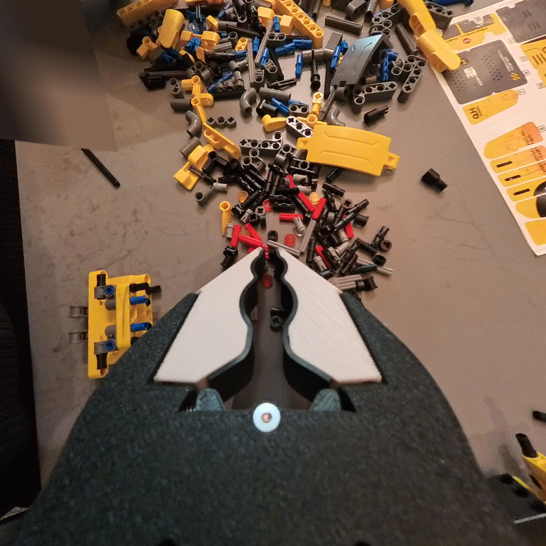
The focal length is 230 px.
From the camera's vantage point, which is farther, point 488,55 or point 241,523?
point 488,55

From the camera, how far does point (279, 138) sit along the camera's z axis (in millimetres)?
172

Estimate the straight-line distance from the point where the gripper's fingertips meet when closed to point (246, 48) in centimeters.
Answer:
17.4

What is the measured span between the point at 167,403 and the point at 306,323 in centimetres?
4.8

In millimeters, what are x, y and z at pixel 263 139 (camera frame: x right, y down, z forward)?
(-7, -103, 176)

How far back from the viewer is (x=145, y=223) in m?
0.171

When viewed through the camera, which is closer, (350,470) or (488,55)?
(350,470)

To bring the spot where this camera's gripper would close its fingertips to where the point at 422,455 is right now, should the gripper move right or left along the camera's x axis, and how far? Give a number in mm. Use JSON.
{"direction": "right", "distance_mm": 30}

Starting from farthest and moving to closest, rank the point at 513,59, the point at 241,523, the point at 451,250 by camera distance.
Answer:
the point at 513,59 → the point at 451,250 → the point at 241,523

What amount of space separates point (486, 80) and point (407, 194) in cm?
10.9

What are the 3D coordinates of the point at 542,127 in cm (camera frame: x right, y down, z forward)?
(18.7, -10.1, 15.9)

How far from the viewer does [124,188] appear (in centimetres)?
17.8

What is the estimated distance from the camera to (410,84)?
6.49 inches

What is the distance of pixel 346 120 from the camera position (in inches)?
6.82

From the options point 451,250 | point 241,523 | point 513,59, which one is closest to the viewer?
point 241,523

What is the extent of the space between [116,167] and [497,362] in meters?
0.295

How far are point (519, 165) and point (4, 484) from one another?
1.264ft

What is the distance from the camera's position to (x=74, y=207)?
17.8cm

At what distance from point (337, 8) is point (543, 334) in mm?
284

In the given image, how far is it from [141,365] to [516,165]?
0.245 m

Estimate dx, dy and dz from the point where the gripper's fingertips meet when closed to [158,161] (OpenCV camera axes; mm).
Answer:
(-90, -73, 27)

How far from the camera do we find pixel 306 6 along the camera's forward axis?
189 millimetres

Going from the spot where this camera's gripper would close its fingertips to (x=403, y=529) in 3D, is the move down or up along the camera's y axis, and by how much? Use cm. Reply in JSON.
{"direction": "down", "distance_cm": 5.7}

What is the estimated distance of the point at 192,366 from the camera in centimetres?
6.7

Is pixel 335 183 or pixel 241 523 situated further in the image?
pixel 335 183

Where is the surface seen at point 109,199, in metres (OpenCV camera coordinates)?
(-0.127, -0.057, 0.177)

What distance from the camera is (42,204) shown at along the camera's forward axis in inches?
7.11
